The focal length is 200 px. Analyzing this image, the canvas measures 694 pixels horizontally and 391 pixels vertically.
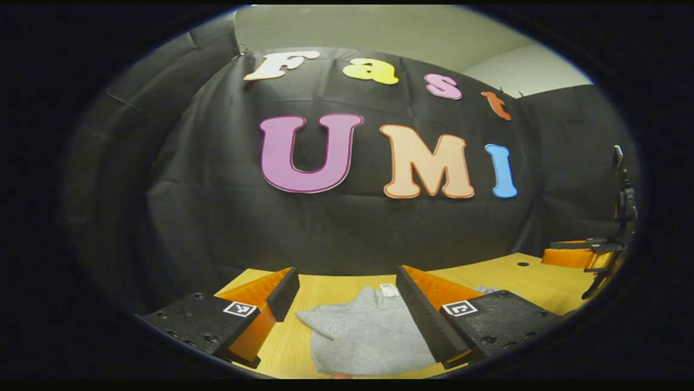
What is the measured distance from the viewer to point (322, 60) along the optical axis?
0.593 m

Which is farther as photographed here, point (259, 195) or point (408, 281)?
point (259, 195)

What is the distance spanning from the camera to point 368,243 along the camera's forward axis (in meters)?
0.568

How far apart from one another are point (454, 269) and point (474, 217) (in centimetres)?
23.0

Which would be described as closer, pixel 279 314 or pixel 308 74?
pixel 279 314

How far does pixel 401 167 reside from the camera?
577 millimetres

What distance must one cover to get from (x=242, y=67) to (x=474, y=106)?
3.316 feet

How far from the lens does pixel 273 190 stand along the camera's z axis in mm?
539

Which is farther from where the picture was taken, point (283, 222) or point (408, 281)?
point (283, 222)

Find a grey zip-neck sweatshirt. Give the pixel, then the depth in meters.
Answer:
(368, 336), 0.270 meters

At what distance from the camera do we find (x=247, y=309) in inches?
2.78

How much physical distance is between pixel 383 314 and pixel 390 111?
679 mm

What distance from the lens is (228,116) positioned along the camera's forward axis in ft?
1.730

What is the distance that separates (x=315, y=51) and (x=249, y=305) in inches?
36.14

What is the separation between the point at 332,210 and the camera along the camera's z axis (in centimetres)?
55.6

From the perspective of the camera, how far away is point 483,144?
625 mm

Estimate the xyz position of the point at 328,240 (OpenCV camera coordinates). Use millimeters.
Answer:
(-53, 150, 556)

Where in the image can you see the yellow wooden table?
[510,275]

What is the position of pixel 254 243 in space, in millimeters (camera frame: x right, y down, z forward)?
(-281, 163, 530)
